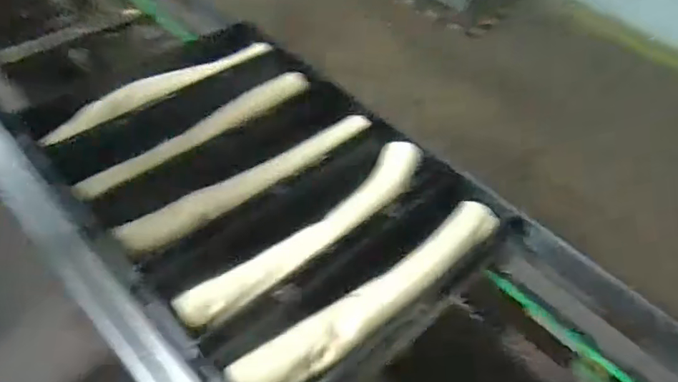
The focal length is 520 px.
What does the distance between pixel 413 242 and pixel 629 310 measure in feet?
0.844

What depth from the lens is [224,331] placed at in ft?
1.707

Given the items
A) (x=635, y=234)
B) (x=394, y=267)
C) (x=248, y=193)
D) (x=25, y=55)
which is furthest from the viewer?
(x=635, y=234)

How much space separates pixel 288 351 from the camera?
511 millimetres

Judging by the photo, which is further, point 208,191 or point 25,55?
point 25,55

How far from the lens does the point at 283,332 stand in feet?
1.717

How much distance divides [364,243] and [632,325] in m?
0.320

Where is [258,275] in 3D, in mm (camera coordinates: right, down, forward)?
(-87, 91, 568)

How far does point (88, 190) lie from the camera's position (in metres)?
0.626

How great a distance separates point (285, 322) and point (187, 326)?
0.320ft

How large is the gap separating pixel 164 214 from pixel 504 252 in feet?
1.366

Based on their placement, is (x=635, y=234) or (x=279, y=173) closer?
(x=279, y=173)

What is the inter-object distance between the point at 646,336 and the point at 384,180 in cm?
34.7

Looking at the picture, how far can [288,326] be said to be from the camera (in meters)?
0.536

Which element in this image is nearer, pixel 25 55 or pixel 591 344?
pixel 591 344

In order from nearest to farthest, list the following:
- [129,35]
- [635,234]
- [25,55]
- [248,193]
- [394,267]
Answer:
[394,267], [248,193], [25,55], [129,35], [635,234]

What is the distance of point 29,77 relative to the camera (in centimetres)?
92.4

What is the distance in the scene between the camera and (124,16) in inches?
41.00

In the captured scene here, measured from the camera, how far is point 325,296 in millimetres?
557

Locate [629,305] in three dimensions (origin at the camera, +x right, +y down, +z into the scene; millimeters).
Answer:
(329, 130, 593)

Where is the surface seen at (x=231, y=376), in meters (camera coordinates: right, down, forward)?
(-0.100, 0.172, 0.485)

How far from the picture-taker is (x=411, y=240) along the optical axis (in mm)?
588

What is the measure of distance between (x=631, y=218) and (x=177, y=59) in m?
1.258
